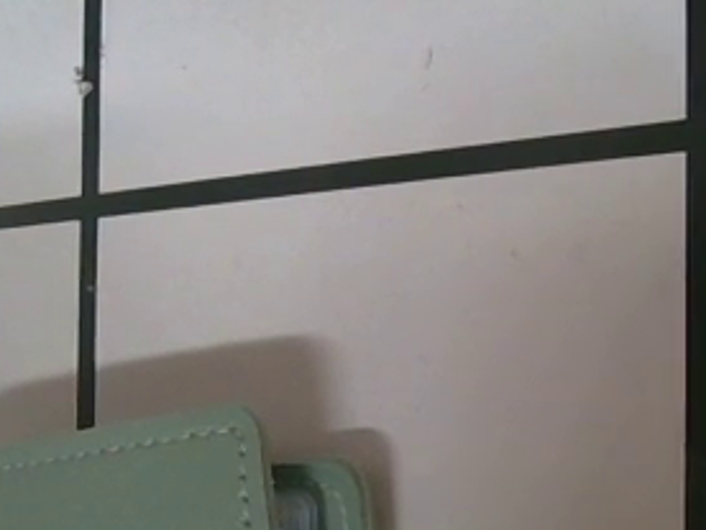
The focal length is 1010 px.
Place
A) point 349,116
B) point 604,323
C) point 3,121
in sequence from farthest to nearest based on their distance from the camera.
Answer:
1. point 3,121
2. point 349,116
3. point 604,323

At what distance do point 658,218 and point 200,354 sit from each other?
0.237ft

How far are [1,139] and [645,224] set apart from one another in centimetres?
11.7

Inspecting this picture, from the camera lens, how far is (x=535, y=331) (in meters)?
0.13

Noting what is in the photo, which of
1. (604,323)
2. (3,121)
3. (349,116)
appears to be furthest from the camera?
(3,121)

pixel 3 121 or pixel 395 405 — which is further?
pixel 3 121

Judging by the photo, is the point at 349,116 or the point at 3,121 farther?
the point at 3,121

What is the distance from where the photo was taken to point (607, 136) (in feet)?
0.43

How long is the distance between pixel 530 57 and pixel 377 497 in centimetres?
6.3

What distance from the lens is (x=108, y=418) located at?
16.6 cm

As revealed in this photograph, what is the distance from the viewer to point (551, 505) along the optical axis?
126mm

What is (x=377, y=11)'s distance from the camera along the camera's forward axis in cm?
15.0

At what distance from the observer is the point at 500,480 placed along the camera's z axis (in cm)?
13.0

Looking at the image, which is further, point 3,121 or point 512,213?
point 3,121

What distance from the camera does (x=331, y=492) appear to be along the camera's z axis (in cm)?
14.0

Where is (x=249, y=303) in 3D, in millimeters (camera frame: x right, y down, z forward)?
(-15, 6, 155)

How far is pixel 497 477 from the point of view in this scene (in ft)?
0.43

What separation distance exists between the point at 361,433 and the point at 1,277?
0.08 m

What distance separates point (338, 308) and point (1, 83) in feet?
0.27

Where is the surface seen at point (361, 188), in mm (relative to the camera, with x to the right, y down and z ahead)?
(1, -11, 147)

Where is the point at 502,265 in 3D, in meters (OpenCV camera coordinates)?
(0.020, 0.000, 0.135)

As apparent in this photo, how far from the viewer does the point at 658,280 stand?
0.407 feet
